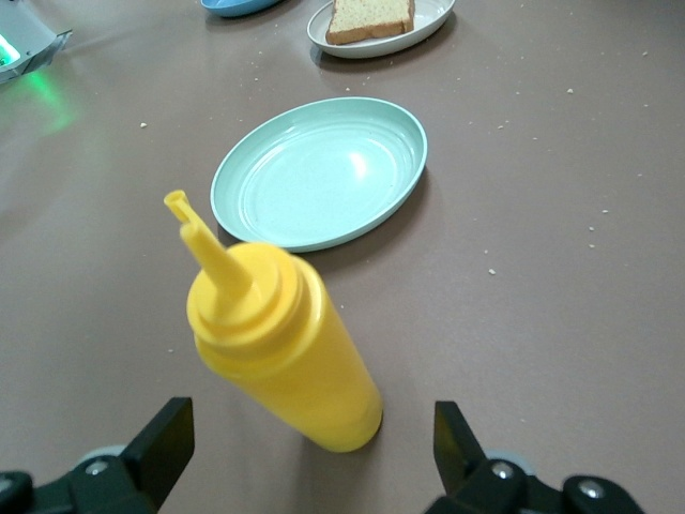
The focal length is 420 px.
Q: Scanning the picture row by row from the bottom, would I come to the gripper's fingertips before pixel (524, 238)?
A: yes
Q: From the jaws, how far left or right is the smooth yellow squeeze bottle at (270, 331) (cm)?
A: left by 1.1 cm
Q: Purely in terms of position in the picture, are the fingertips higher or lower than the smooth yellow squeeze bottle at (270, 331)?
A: lower
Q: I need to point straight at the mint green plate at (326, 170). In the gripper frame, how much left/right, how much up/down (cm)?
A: left by 0.4 cm; up by 11.5 cm
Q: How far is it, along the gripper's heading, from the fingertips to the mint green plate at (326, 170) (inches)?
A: 9.5 in
